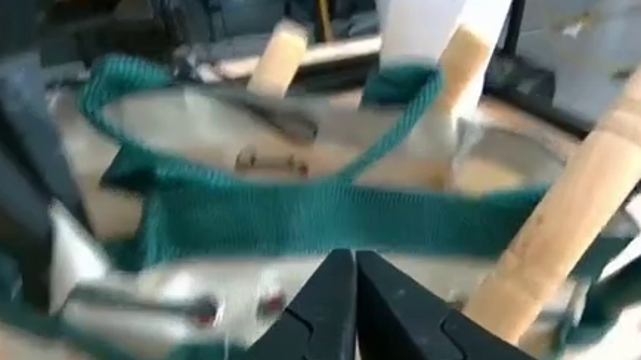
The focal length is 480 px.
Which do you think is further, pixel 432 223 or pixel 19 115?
pixel 432 223

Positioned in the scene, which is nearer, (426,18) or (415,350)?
(415,350)

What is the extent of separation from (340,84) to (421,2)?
0.161 meters

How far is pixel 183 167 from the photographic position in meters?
0.157

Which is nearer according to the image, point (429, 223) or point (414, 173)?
point (429, 223)

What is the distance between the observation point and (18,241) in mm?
130

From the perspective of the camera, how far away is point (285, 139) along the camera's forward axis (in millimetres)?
199

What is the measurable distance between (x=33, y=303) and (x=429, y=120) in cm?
15.2

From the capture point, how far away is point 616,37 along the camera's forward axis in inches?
135.14

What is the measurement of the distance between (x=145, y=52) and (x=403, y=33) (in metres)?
0.267

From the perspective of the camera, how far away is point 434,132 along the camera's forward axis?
199mm

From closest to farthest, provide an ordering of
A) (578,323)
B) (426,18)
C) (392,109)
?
(578,323), (392,109), (426,18)

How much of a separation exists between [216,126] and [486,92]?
0.453 metres

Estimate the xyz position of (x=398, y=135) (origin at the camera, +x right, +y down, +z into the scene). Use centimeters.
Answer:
(2.9, -1.7, 17.7)

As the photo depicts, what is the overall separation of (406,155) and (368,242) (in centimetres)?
4.5

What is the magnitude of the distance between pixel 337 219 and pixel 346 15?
3.519m

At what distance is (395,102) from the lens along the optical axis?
193 mm

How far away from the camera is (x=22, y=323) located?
0.136m

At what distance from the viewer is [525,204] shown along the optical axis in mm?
164

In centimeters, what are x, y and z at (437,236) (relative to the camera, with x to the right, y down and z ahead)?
(4.2, 2.0, 17.2)

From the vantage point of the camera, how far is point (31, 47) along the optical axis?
140 millimetres

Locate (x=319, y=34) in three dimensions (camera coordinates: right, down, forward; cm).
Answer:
(-0.4, -80.3, 264.1)

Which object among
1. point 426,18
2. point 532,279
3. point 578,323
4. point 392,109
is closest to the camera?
point 532,279
